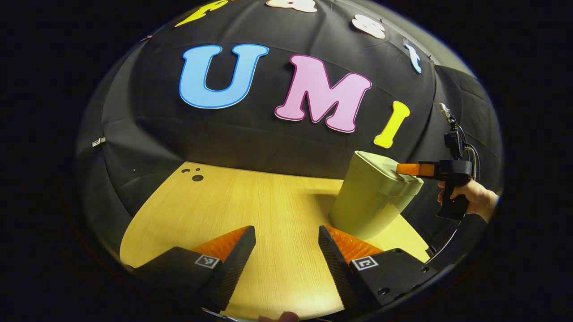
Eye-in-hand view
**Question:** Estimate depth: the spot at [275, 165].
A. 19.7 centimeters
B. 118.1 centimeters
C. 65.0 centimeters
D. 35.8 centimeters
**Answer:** C.

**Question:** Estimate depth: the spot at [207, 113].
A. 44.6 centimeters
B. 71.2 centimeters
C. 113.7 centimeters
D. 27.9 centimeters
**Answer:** A.

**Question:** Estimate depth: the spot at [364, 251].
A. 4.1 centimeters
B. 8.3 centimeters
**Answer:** B.

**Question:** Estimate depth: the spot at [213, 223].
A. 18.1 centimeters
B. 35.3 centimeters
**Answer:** B.

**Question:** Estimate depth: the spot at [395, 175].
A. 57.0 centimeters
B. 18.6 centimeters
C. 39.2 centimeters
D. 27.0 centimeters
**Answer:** D.

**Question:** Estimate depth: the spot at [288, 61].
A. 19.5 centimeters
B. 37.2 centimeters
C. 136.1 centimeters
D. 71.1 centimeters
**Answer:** B.

